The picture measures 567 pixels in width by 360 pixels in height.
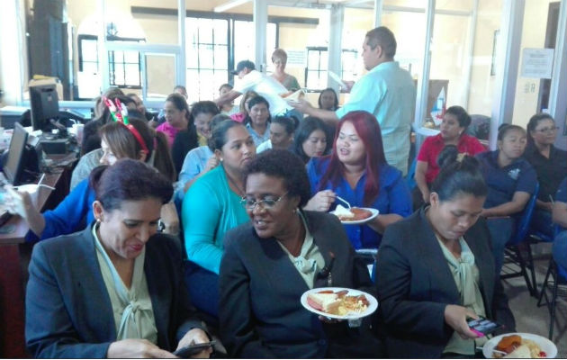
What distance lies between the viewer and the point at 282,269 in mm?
1680

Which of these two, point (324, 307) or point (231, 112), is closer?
point (324, 307)

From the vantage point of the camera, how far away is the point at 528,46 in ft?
15.0

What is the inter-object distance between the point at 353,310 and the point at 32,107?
4.19 metres

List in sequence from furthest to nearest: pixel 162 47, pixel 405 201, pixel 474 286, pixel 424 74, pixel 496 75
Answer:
pixel 162 47 > pixel 424 74 > pixel 496 75 > pixel 405 201 > pixel 474 286

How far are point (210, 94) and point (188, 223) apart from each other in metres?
6.85

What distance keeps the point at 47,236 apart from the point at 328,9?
250 inches

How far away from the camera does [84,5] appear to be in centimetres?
743

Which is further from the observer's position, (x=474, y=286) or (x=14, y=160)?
(x=14, y=160)

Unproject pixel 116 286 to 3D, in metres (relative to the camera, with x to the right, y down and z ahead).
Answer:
(-0.47, 0.30, 1.48)

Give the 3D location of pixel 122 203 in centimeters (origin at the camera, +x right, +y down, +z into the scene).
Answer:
(-45, 7, 146)

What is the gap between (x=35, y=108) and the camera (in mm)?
4773

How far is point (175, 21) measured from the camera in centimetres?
776

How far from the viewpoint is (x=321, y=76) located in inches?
312

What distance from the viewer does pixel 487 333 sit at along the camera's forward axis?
154cm

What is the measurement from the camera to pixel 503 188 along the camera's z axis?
3545mm

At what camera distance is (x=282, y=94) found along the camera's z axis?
3789mm

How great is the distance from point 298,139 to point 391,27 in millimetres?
4093

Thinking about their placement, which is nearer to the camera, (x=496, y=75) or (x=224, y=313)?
(x=224, y=313)

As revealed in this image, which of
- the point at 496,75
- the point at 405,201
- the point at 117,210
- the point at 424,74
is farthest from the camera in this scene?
the point at 424,74

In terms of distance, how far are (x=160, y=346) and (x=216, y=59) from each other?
308 inches

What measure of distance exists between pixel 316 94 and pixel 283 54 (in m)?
2.36

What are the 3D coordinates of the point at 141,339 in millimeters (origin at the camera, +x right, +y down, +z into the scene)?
(-381, 429, 1404)
